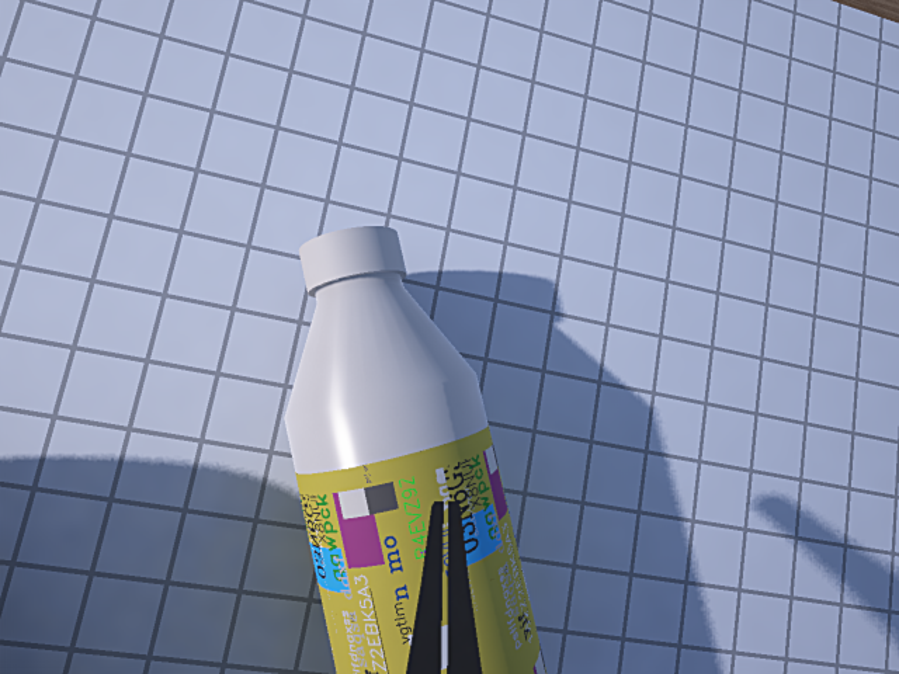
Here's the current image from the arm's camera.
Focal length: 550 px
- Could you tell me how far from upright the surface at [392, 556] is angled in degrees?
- 74°
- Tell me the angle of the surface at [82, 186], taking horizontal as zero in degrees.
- 0°
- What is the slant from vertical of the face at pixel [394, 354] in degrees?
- 62°
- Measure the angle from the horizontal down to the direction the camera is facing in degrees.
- 78°
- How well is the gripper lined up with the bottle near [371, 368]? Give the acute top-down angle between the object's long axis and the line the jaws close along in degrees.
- 76°
